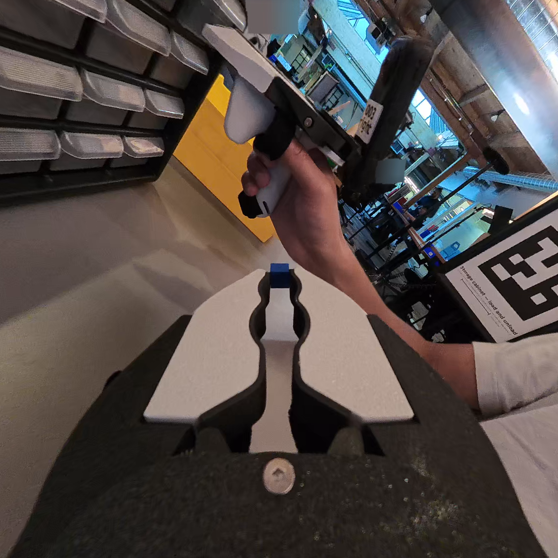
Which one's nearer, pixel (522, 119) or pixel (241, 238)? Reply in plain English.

Pixel (241, 238) is nearer the lens.

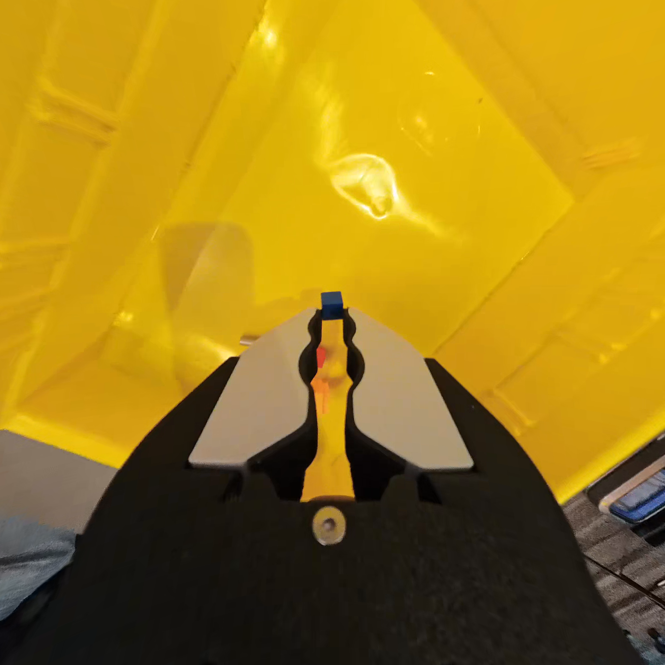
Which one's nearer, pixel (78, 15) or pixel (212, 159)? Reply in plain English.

Pixel (78, 15) is nearer the lens.

